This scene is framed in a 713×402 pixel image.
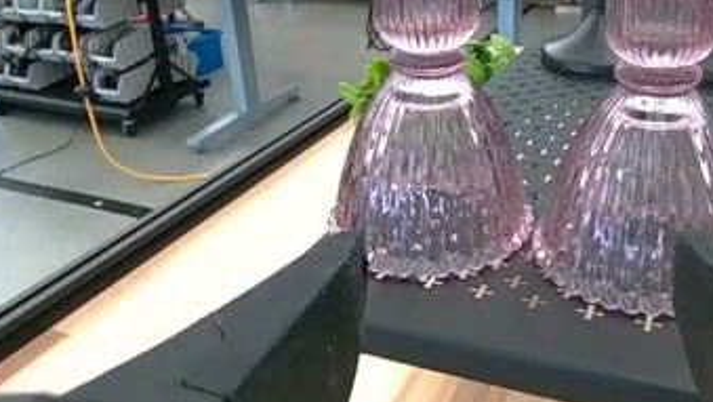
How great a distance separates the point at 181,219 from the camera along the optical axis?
52.7 centimetres

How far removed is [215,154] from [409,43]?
2.710m

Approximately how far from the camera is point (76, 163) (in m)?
2.849

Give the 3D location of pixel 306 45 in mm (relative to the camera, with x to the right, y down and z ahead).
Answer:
(-285, -916, 4032)

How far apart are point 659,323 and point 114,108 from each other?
313.8 centimetres

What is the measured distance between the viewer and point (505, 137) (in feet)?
0.698

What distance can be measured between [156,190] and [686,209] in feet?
8.309

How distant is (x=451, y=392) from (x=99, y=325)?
21.3 cm

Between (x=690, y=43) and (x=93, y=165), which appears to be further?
(x=93, y=165)

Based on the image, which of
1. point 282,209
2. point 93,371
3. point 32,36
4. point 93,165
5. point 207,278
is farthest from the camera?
point 32,36

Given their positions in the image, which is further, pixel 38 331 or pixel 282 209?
pixel 282 209

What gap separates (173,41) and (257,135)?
0.703m

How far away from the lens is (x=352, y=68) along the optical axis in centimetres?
360.2

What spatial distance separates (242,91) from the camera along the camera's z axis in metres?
3.060

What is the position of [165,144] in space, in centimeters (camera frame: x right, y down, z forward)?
(-77.9, -24.2, 296.6)

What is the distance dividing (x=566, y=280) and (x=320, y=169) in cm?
42.7

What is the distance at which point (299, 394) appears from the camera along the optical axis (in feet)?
0.256

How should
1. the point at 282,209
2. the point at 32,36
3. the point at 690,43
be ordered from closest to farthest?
the point at 690,43 → the point at 282,209 → the point at 32,36

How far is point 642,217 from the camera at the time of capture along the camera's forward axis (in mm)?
172

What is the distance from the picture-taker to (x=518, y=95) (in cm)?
34.0

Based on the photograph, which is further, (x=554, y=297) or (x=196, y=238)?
(x=196, y=238)

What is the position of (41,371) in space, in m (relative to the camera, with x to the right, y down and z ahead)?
(-0.165, 0.090, 0.398)

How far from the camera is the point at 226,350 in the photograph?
2.76 inches
